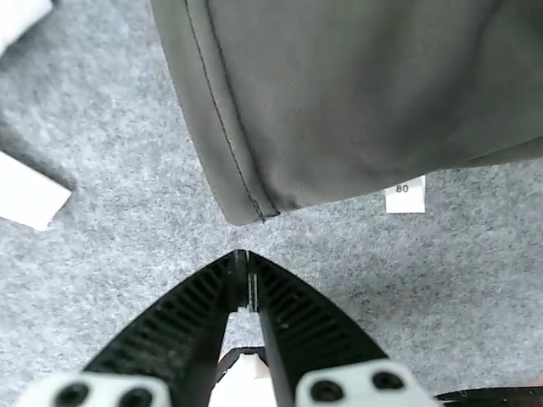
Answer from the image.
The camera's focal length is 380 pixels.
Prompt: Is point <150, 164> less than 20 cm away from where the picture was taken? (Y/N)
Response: Y

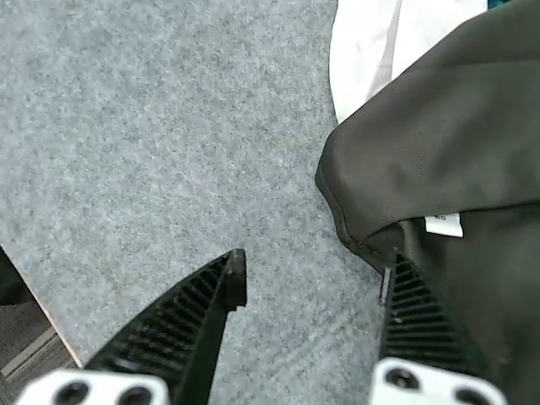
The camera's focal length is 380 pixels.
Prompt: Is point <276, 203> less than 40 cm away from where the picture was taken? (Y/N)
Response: Y

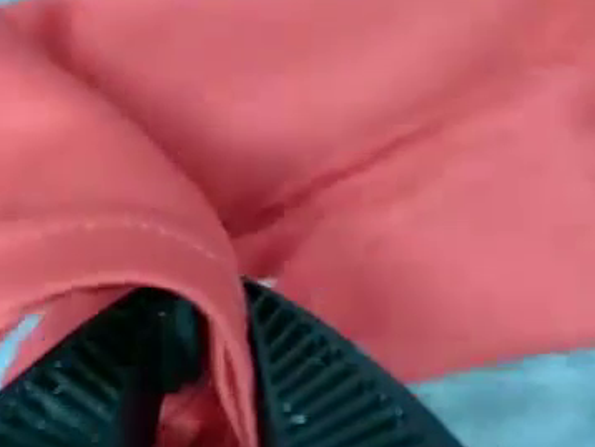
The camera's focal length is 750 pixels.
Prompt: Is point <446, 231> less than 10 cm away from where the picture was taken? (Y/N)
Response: N

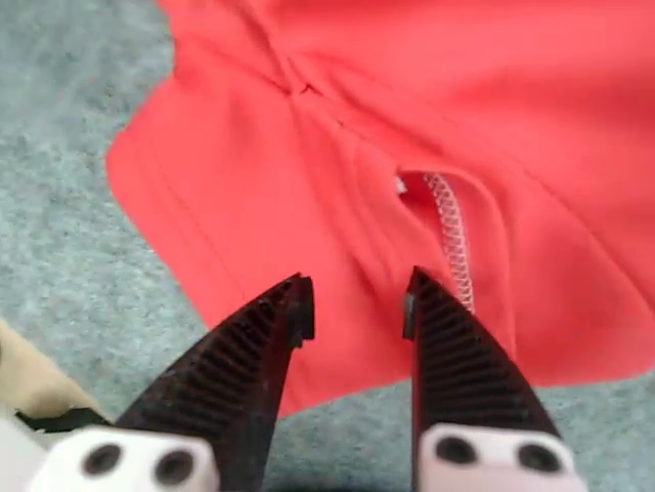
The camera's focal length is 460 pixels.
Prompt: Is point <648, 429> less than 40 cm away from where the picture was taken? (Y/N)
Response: Y

